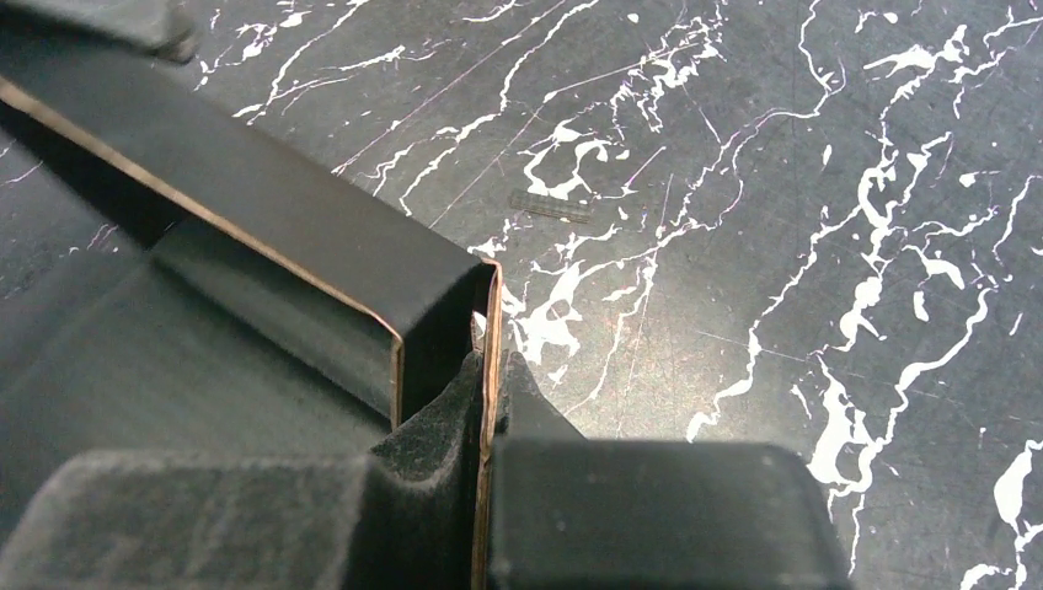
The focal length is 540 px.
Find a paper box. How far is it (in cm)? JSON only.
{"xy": [283, 209], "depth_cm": 10.0}
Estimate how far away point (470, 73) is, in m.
0.22
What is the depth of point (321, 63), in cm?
21.4
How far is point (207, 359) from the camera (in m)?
0.16
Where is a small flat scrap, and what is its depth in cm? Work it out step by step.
Pixel: (549, 207)
Edge pixels: (510, 198), (590, 215)
Size in the image = sqrt((590 - 510)**2 + (215 - 198)**2) = 82 px
Actual size ~ 3.0 cm
Distance from the camera = focal length * actual size / size in the image = 540 * 3.0 / 82 = 19.8 cm
